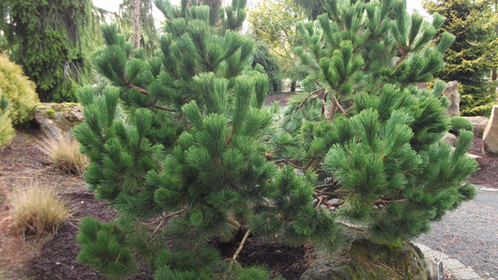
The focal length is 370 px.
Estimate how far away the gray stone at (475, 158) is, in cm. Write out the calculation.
Edge pixels: (467, 152), (483, 166)
Physical span ~ 41.8 cm
Span in the image = sqrt((483 - 467)**2 + (166 - 152)**2) = 21 px
Distance = focal length * physical span / span in the image = 370 * 41.8 / 21 = 736.5 cm
